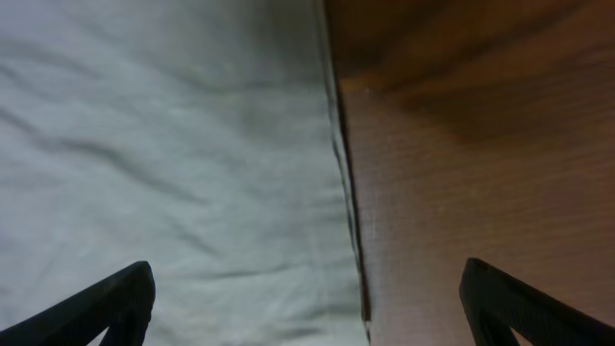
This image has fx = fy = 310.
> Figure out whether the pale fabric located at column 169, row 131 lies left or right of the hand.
Left.
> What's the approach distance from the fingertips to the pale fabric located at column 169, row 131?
7.0 centimeters.
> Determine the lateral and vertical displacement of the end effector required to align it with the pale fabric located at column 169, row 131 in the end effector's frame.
6.5 centimeters left, 2.7 centimeters up.
